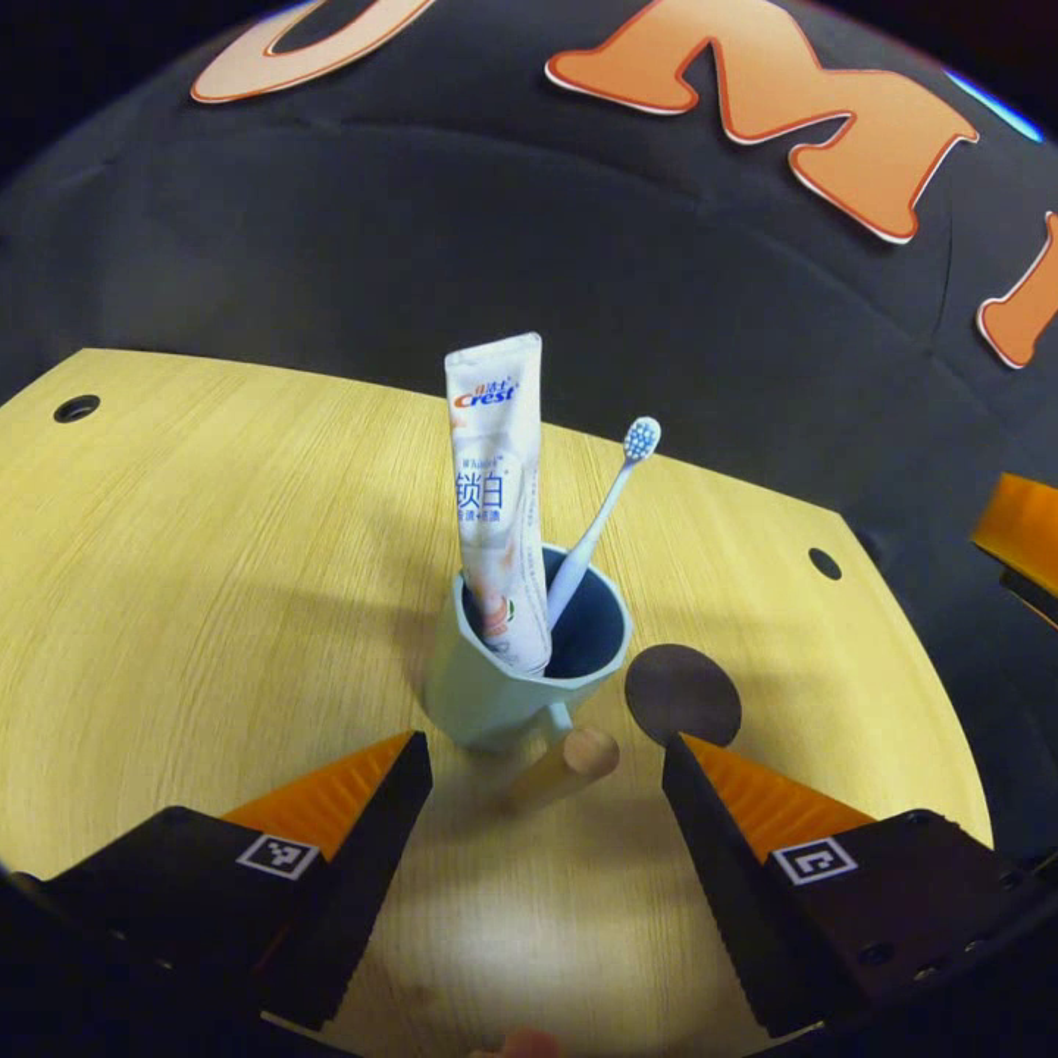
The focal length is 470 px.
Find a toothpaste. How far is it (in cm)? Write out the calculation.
Pixel: (490, 369)
Edges: (456, 505), (537, 503)
Size in the image = sqrt((537 - 456)^2 + (505 - 503)^2) = 81 px
True size: about 2.9 cm
Depth = focal length * true size / size in the image = 470 * 2.9 / 81 = 16.8 cm
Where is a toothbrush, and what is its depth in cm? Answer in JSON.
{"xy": [641, 443], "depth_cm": 18.7}
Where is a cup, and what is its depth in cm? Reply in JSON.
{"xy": [490, 703], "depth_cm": 17.0}
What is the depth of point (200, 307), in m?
0.33
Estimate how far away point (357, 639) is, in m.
0.24
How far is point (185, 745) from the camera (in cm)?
15.6
